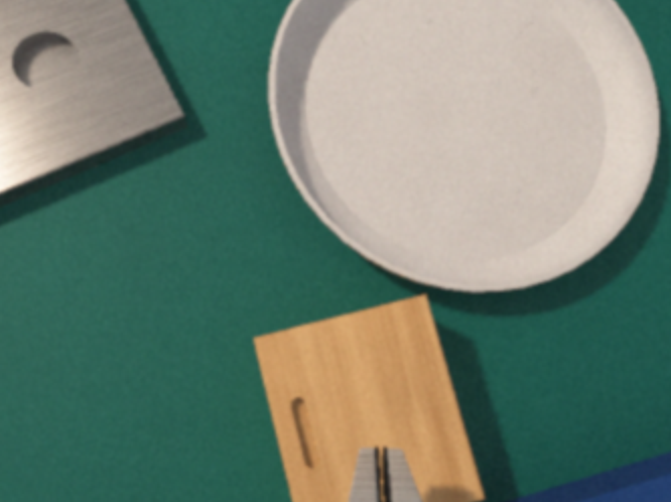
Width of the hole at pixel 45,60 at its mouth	2.2 centimeters
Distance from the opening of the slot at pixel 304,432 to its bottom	0.3 centimeters
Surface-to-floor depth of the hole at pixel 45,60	0.5 centimeters
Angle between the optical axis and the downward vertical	14°
